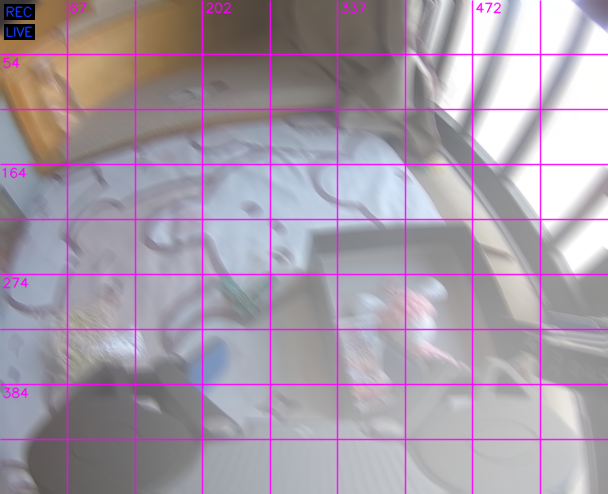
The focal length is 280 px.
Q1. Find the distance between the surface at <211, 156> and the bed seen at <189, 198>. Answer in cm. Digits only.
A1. 9.9

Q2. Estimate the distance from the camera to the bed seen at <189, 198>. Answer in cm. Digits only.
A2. 36.0

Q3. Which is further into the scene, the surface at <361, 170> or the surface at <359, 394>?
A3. surface at <361, 170>

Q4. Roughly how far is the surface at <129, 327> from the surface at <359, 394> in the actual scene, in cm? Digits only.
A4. 24.7

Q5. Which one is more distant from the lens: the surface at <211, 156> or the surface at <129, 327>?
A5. surface at <211, 156>

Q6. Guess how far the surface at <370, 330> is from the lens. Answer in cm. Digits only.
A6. 27.1

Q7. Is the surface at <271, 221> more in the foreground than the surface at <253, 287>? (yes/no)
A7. no

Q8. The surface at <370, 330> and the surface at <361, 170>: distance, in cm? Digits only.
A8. 26.7

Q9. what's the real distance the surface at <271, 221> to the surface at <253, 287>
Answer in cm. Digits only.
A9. 9.7

